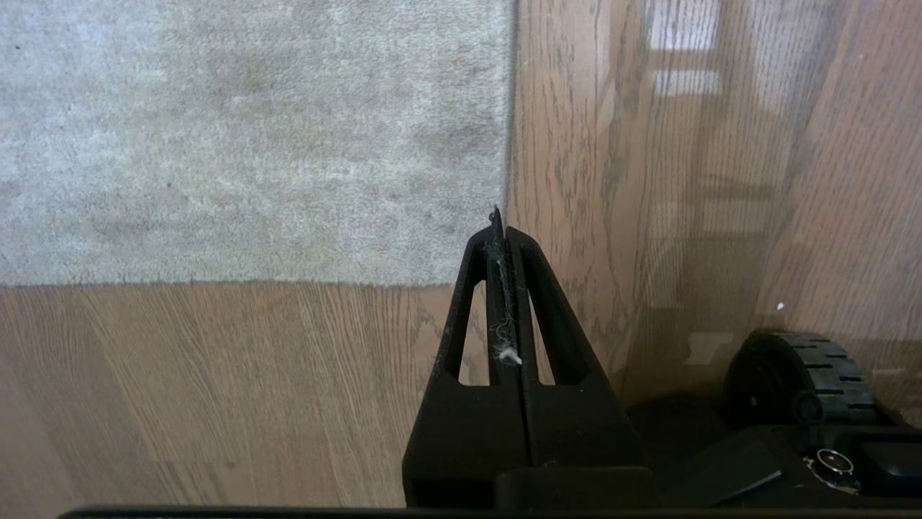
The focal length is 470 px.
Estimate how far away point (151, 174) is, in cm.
46.3
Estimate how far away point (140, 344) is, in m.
0.566
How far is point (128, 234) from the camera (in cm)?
49.6
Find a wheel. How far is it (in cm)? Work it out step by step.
Pixel: (795, 379)
Opposite edges: (727, 380), (863, 376)
Apparent size = √((863 - 727)² + (380 - 376)²) = 136 px
Real size ≈ 13.5 cm
Depth = focal length × real size / apparent size = 470 × 13.5 / 136 = 46.7 cm
